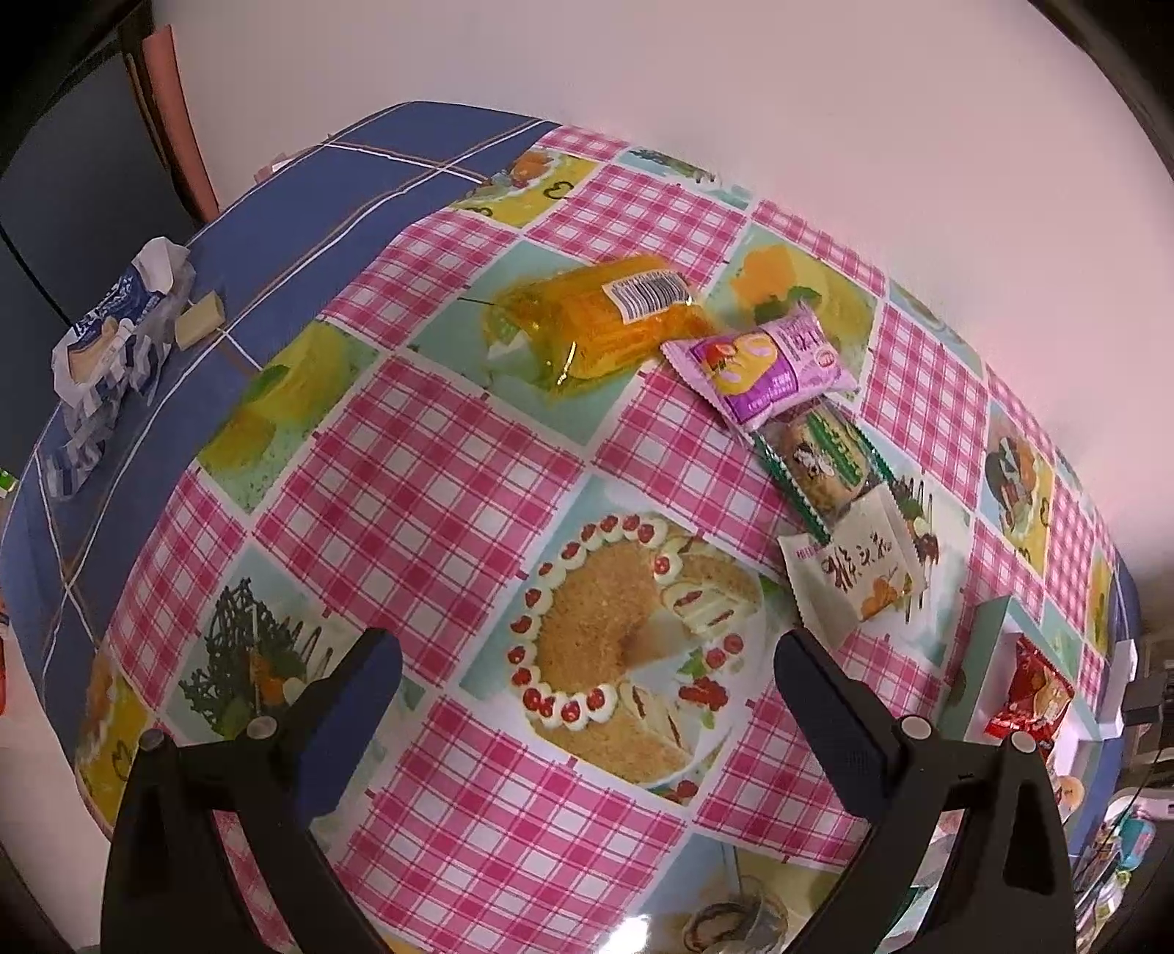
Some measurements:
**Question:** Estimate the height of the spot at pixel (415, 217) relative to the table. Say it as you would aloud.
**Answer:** zero centimetres

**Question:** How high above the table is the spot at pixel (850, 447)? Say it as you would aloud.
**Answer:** two centimetres

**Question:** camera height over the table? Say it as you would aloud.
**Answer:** nineteen centimetres

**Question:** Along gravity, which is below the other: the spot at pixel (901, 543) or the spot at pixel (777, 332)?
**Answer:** the spot at pixel (901, 543)

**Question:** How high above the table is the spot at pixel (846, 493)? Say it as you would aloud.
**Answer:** two centimetres

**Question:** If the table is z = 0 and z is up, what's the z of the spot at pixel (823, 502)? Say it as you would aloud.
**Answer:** two centimetres

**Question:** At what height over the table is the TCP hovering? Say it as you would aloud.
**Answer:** five centimetres

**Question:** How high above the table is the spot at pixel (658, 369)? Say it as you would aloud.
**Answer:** zero centimetres

